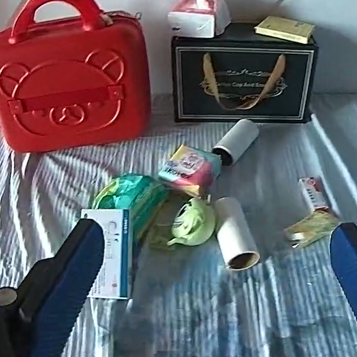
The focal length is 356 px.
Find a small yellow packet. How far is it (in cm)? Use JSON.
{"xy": [310, 230], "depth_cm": 47.8}
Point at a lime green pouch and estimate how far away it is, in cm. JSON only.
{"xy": [186, 223], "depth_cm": 45.5}
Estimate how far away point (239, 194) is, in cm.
57.6
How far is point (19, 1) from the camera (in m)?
0.679
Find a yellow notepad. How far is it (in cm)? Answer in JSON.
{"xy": [285, 27], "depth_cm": 67.4}
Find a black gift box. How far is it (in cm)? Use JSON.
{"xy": [244, 84], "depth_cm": 68.7}
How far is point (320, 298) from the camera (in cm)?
41.8
